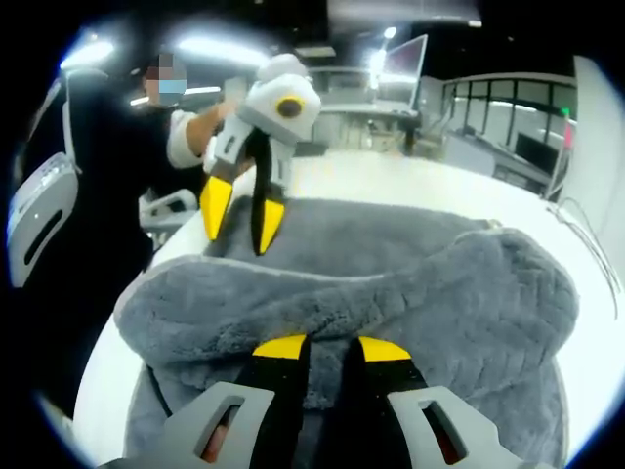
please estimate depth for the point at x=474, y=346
About 0.09 m.
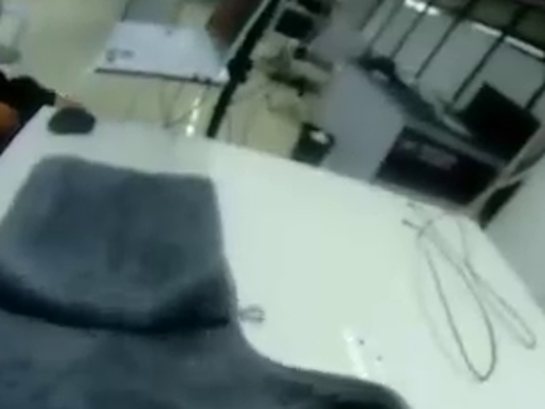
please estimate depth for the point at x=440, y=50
About 4.51 m.
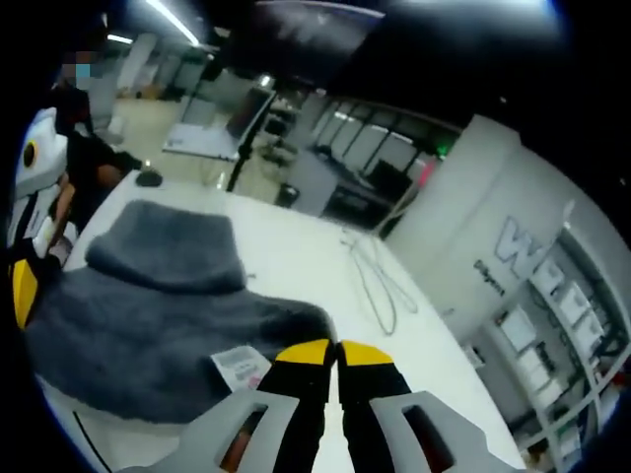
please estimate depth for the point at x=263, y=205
About 0.73 m.
